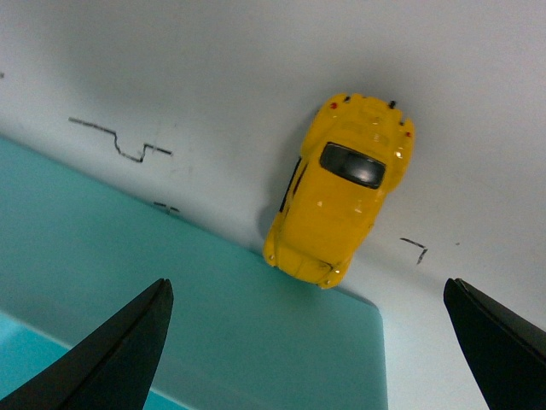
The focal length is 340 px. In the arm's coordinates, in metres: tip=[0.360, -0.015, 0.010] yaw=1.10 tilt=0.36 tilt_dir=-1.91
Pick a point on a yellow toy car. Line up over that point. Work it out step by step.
Yellow toy car: pixel (341, 192)
Spot straight below the gripper: (336, 200)
Gap right in the picture ≈ 0.002 m
Gap up in the picture ≈ 0.003 m
Picture right, in the arm's axes = (cos(yaw), sin(yaw)) = (cos(1.10), sin(1.10)) = (0.454, 0.891)
Picture up, in the arm's axes = (-sin(yaw), cos(yaw)) = (-0.891, 0.454)
Move = gap right · picture right + gap up · picture up = 0.002 · (0.454, 0.891) + 0.003 · (-0.891, 0.454) = (-0.002, 0.003) m
New position = tip + move = (0.360, -0.015) + (-0.002, 0.003) = (0.358, -0.012) m
Distance to move = √((-0.002)² + 0.003²) = 0.004 m
Already lined up (within 0.02 m)? 0.004 < 0.02, so yes
